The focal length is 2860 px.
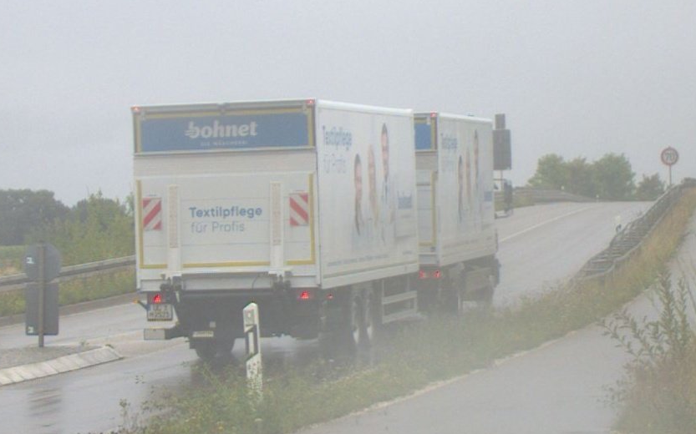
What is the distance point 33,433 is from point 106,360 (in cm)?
2205

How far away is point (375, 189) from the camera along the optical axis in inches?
1488

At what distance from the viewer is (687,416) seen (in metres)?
19.9

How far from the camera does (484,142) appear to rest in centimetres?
4936

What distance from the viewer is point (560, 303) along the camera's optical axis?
4326 cm

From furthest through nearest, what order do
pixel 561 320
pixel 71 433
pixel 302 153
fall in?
pixel 561 320 → pixel 302 153 → pixel 71 433

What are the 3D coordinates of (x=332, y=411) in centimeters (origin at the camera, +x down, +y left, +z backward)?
(147, 12, -2179)

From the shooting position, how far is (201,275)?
37.9 meters

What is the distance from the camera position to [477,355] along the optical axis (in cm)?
3286

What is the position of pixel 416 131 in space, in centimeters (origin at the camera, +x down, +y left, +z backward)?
(-128, -102, -4301)

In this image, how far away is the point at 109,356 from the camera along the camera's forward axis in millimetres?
39581

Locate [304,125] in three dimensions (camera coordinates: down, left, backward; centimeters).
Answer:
(-120, 57, -3778)

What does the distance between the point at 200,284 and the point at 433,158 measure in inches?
293

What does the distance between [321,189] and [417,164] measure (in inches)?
234

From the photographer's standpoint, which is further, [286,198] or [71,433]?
[286,198]

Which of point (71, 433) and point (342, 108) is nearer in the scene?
point (71, 433)

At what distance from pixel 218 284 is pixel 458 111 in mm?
9684

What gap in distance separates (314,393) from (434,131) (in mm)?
23065

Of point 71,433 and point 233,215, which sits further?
point 233,215

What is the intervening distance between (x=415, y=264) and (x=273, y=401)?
21.8 metres

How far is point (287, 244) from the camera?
3773cm

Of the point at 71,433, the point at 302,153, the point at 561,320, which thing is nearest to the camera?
the point at 71,433

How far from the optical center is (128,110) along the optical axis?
38.1 metres
